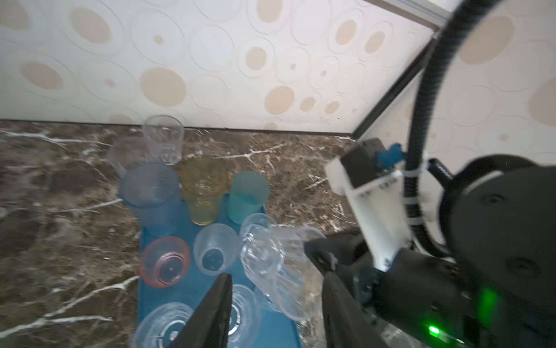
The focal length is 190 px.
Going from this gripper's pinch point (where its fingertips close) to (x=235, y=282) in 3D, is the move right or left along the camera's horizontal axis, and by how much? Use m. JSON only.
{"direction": "left", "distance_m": 0.083}

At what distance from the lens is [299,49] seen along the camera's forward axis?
1.744 ft

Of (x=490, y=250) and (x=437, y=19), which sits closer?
(x=490, y=250)

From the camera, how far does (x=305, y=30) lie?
1.628 feet

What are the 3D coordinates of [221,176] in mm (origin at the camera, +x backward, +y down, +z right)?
(-379, 4, -106)

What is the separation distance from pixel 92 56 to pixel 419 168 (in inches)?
23.73

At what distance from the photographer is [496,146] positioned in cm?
51.7

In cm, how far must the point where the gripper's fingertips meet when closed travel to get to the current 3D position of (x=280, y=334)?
37.9

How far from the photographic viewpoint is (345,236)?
0.19 m

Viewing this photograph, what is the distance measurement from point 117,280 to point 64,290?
0.07 metres

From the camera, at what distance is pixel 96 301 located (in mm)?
328

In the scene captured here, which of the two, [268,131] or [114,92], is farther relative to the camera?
[268,131]

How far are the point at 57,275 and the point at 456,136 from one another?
99.1cm

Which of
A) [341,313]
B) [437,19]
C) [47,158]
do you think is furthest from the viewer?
[437,19]

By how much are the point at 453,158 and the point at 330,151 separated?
1.223 ft

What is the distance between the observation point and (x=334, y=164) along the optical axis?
0.17m

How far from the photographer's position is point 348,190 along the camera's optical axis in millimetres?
165

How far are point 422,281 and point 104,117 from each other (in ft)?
2.31

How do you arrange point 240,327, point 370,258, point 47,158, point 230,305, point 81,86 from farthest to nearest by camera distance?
point 81,86
point 47,158
point 240,327
point 370,258
point 230,305

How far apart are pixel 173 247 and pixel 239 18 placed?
1.552 ft

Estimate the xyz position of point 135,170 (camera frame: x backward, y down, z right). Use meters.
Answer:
(-0.324, -0.006, -0.233)

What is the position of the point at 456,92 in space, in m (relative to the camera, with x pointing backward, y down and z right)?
(-0.586, -0.232, 0.543)

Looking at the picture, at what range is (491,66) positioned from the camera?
0.52 m

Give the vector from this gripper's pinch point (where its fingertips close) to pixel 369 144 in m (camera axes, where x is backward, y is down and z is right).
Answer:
(-0.063, -0.073, 0.076)

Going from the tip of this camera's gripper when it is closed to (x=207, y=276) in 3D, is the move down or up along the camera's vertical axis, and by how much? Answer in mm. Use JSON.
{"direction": "down", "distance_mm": 142}

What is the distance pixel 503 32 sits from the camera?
0.49 metres

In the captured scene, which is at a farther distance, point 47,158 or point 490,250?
point 47,158
